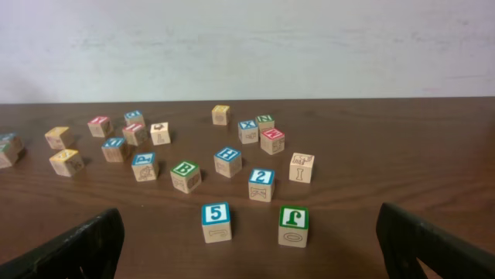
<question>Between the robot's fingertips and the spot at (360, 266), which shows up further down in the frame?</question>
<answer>the spot at (360, 266)</answer>
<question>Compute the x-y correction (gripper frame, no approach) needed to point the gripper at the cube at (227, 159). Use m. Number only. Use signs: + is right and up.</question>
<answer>[-0.026, -0.106]</answer>
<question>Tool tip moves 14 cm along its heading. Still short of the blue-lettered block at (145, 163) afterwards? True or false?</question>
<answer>true</answer>
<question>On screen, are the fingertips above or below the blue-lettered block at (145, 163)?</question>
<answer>below</answer>
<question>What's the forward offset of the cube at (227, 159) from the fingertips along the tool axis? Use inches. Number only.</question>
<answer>9.5</answer>
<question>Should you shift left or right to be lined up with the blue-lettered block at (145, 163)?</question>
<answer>left</answer>
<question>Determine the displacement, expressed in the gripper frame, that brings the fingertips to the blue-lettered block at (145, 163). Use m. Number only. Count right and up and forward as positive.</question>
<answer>[-0.145, -0.112, 0.239]</answer>
